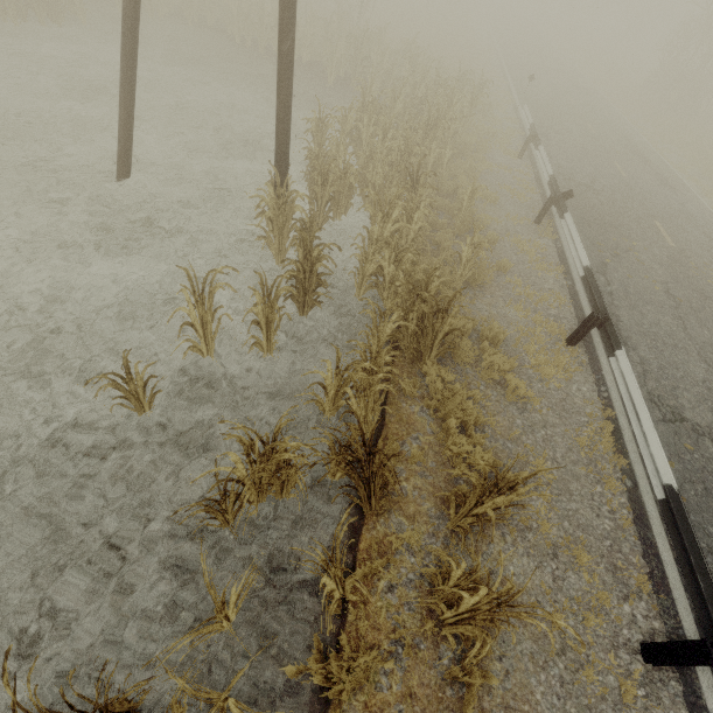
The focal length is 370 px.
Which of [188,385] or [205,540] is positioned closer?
[205,540]

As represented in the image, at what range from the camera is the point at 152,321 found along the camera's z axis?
6278 mm

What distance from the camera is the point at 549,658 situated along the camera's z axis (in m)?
4.11

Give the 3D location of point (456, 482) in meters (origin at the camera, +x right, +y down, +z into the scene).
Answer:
(1.39, 1.74, 5.19)

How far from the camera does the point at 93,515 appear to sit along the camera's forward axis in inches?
172

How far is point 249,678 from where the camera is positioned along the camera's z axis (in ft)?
12.3

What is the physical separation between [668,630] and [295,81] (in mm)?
19225

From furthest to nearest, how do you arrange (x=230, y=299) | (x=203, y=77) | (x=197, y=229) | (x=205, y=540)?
(x=203, y=77) → (x=197, y=229) → (x=230, y=299) → (x=205, y=540)

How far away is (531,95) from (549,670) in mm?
25617

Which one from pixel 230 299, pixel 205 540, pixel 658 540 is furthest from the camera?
pixel 230 299

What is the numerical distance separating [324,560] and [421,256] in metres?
6.58

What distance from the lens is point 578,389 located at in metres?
6.83

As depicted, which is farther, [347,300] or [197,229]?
[197,229]

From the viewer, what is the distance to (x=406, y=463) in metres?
5.29

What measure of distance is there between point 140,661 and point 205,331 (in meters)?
3.80

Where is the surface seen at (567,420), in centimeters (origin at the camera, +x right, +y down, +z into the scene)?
(357, 108, 633)

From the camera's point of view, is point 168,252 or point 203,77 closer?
point 168,252

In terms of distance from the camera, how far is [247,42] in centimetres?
1693

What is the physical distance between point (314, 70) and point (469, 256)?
14.8 metres

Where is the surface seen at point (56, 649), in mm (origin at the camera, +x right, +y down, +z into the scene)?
(-2884, 2816, 3620)

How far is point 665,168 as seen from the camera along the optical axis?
55.3 feet
